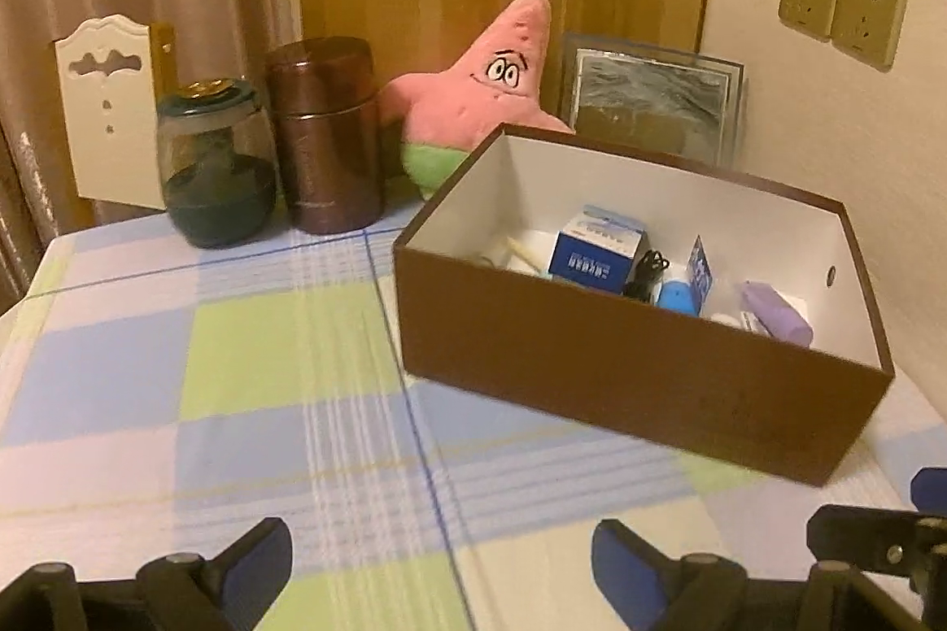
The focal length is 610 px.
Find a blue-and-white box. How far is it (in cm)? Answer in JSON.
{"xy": [596, 249], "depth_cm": 46.9}
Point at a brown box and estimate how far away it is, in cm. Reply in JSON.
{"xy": [709, 389], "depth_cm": 36.3}
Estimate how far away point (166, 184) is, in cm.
55.1
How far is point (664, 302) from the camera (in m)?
0.499
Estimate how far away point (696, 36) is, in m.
0.649
